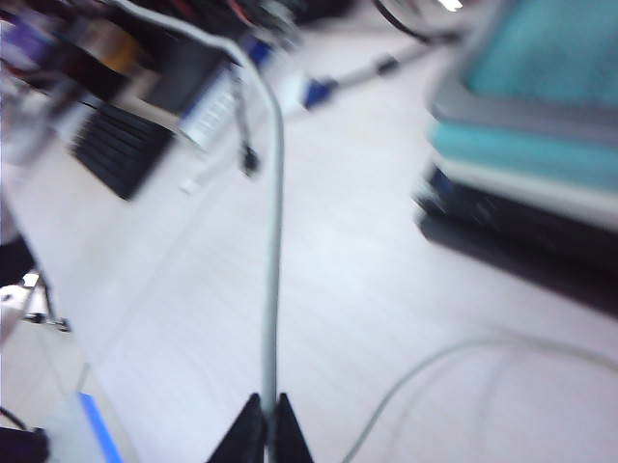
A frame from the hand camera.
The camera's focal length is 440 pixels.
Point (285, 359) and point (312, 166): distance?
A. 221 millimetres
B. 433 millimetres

A

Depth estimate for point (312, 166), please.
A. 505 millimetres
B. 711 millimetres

A

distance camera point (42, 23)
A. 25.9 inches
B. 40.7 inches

B

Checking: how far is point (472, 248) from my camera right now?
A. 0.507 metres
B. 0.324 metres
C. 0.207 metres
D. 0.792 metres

B

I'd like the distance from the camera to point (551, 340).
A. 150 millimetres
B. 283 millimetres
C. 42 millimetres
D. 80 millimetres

B

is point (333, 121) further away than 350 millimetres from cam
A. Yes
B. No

A

